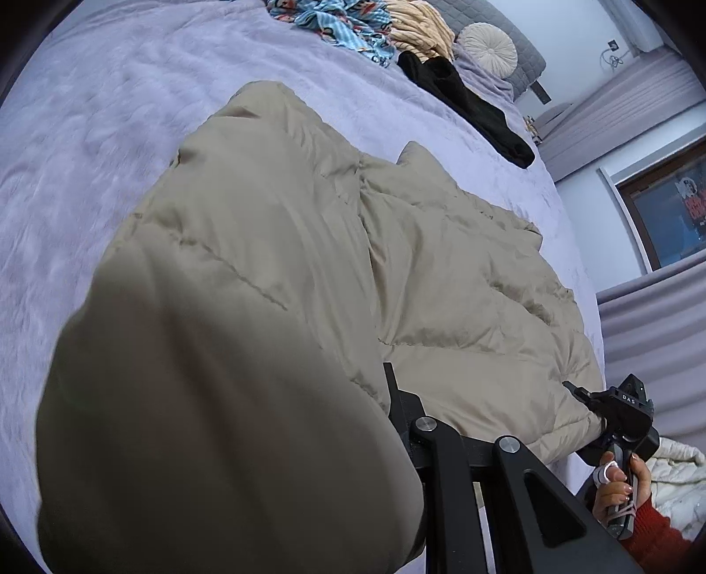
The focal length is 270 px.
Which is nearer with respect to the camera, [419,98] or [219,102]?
[219,102]

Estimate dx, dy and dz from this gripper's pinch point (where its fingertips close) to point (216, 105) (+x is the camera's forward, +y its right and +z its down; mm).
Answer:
(69, -142, -237)

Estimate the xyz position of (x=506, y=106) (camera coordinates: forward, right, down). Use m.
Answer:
(0.927, 0.741, -0.962)

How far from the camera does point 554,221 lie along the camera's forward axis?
0.672m

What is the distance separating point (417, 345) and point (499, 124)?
87.4 cm

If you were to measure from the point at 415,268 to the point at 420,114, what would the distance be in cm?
42.6

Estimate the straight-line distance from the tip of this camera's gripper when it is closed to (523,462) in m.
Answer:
0.089

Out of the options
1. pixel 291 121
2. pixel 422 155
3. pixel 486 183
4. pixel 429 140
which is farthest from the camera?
pixel 486 183

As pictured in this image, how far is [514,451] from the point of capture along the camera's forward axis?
0.197 feet

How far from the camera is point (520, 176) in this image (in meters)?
0.623

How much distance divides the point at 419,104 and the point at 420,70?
0.501ft

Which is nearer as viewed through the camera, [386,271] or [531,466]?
[531,466]

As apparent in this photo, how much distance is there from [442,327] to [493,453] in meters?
0.115

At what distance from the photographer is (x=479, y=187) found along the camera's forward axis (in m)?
0.425

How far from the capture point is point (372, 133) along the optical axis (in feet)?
1.046

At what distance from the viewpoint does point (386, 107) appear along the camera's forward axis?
1.200 feet

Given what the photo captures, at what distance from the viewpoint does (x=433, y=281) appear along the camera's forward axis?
179mm

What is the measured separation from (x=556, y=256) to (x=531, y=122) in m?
1.816

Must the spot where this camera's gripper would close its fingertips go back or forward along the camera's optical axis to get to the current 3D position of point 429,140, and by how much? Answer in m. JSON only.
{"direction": "forward", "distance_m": 0.267}

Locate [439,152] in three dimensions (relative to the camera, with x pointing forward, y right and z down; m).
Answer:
(0.398, 0.143, -0.255)

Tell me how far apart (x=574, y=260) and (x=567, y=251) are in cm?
6.9

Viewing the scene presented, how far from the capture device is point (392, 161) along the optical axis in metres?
0.318

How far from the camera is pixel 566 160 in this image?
1.210m

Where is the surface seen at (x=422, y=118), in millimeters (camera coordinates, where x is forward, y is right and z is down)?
(418, 125, -345)

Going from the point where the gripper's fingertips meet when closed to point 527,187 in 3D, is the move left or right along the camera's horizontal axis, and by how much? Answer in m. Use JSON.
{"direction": "right", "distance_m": 0.504}

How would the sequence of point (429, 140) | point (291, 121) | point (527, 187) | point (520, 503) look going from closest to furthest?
point (520, 503) → point (291, 121) → point (429, 140) → point (527, 187)

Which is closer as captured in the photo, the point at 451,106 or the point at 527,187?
the point at 451,106
